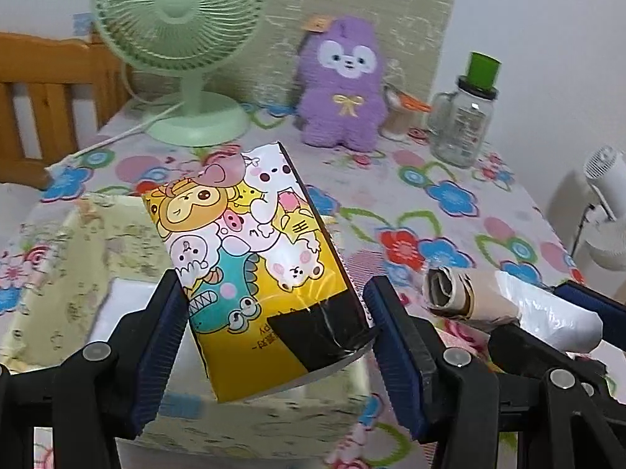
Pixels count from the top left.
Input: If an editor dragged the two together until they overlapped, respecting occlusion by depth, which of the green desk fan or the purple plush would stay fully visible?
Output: The green desk fan
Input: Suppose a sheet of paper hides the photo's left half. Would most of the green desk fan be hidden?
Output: Yes
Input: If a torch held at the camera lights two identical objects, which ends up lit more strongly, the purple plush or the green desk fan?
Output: The green desk fan
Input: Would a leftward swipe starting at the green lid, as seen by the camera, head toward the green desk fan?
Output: Yes
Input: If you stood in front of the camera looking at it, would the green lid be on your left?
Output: Yes
